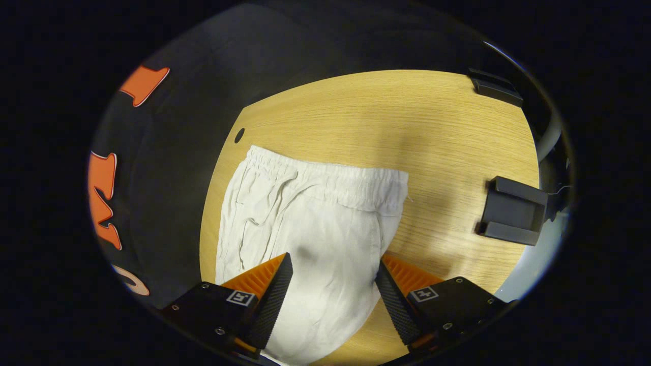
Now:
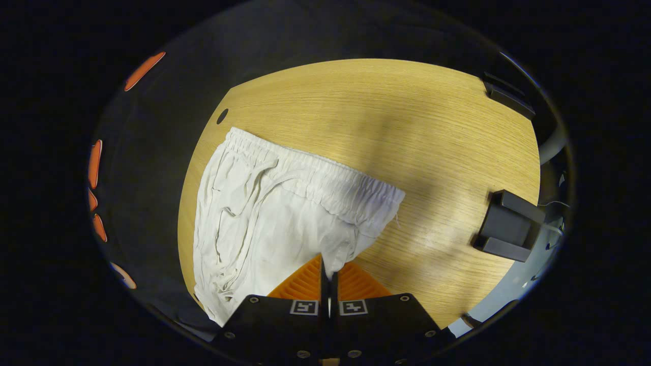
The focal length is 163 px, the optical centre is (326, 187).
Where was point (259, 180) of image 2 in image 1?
[281, 191]
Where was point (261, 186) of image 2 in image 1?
[283, 196]
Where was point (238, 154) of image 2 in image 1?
[259, 169]
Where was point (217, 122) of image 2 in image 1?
[235, 141]
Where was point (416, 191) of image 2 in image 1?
[417, 188]
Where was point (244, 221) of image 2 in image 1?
[267, 229]
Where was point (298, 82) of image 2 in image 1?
[306, 101]
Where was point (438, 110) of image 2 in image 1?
[430, 113]
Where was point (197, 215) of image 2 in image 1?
[221, 226]
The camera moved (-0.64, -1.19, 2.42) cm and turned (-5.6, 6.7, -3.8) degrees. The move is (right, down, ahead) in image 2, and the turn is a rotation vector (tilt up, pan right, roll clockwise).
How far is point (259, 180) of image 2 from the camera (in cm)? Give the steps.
Same point in image 1: (281, 191)
Lens distortion: small
Without the rotation = (281, 191) rotated by (5.6, -6.7, 3.8) degrees = (260, 171)
Shift in y = 171 - 180 = -9 px, too small to triangulate
Depth ≈ 20.2 cm
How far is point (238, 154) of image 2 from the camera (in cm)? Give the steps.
Same point in image 1: (259, 169)
Lens distortion: too large to triangulate
Depth ≈ 22.6 cm
